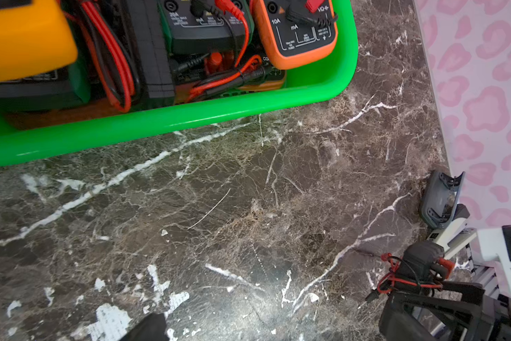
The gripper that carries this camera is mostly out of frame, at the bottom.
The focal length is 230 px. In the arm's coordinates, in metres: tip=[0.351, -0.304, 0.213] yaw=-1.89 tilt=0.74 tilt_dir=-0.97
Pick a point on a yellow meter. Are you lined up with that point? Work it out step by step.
Yellow meter: at (5, 33)
Going straight down, the gripper lands at: (194, 258)
Offset right in the image: about -0.107 m
Offset up in the image: about 0.119 m
Image right, in the arm's axes = (cos(yaw), sin(yaw)) = (cos(-1.89), sin(-1.89)) = (-0.314, -0.949)
Image up, in the arm's axes = (-sin(yaw), cos(yaw)) = (0.949, -0.314)
Move = offset right * image right + offset up * image up = -0.107 * (-0.314, -0.949) + 0.119 * (0.949, -0.314) = (0.147, 0.064) m
Goal = tip + move = (0.351, -0.304) + (0.147, 0.064) = (0.498, -0.240) m
Length of the move = sqrt(0.147^2 + 0.064^2) = 0.160 m
Lined up (within 0.02 m)? 0.160 >= 0.02, so no
